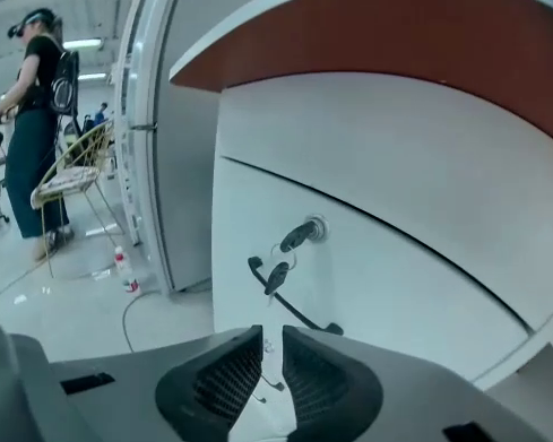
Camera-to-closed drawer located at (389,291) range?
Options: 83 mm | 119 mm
83 mm
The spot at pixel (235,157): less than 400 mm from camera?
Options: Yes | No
Yes
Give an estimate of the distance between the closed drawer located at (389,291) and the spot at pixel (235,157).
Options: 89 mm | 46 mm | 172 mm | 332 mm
172 mm
